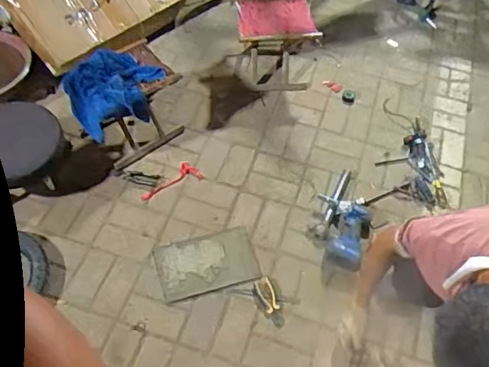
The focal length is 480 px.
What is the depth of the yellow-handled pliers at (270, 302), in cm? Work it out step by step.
Edge pixels: (262, 276), (279, 328)
Actual size across the line of sight ≈ 17.2 cm
Apparent size = sqrt((279 - 262)^2 + (328 - 276)^2) = 55 px
Depth = focal length * actual size / apparent size = 480 * 17.2 / 55 = 150.1 cm
